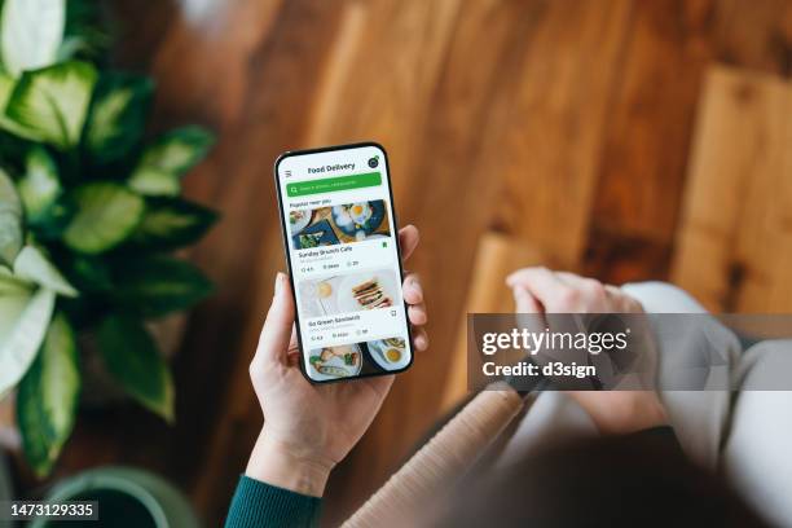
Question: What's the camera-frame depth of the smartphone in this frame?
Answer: 60 centimeters

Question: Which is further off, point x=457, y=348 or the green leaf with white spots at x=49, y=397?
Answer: point x=457, y=348

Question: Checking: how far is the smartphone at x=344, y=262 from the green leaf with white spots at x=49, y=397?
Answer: 30 centimeters

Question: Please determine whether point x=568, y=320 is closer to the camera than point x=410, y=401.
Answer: yep

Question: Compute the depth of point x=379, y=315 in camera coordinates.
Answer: 61 centimeters

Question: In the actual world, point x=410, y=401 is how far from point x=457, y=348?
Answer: 8 centimeters

